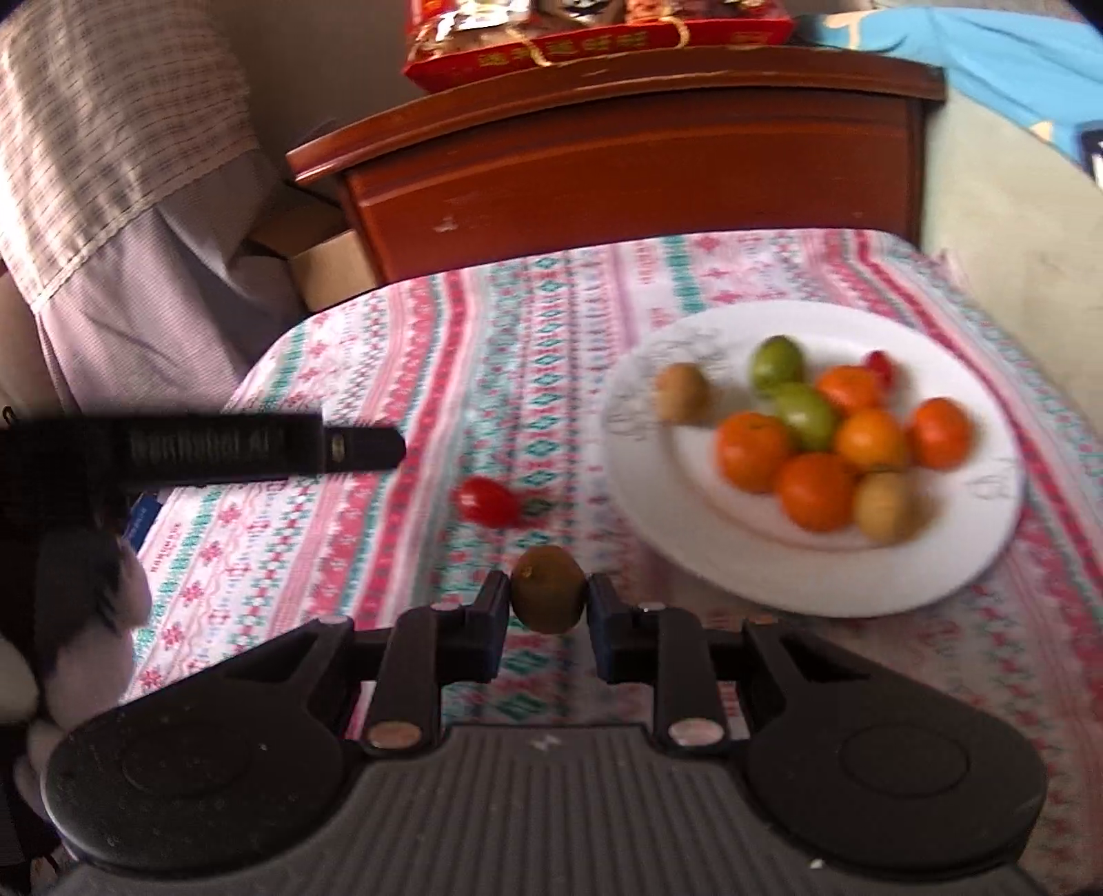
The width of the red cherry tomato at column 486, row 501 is 2 cm.
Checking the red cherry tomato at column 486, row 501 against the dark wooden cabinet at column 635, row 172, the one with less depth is the red cherry tomato.
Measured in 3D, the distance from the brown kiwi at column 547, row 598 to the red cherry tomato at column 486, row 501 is 9 cm.
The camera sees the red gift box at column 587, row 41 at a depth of 39 cm.
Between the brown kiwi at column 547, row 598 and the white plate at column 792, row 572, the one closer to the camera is the brown kiwi.
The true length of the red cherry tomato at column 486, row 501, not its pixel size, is 3 cm.
